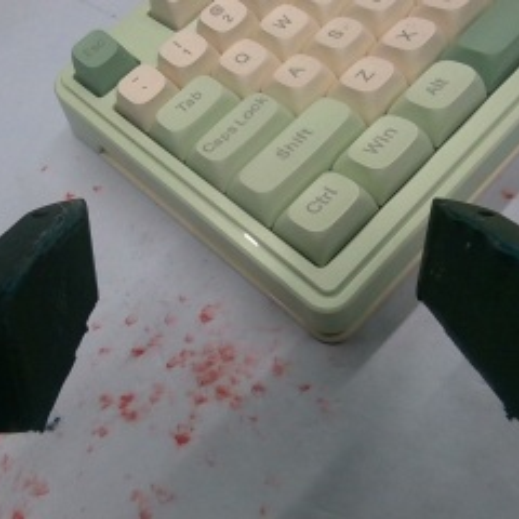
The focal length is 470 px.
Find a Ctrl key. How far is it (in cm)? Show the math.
Location: (334, 208)
Edges: (296, 248), (354, 184)
Apparent size = sqrt((354 - 296)^2 + (248 - 184)^2) = 86 px
Physical size ≈ 2.2 cm
Depth = focal length * physical size / apparent size = 470 * 2.2 / 86 = 12.0 cm
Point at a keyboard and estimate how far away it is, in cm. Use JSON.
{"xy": [295, 115], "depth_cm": 14.3}
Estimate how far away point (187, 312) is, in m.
0.148
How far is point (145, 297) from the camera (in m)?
0.155
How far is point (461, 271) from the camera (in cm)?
9.4
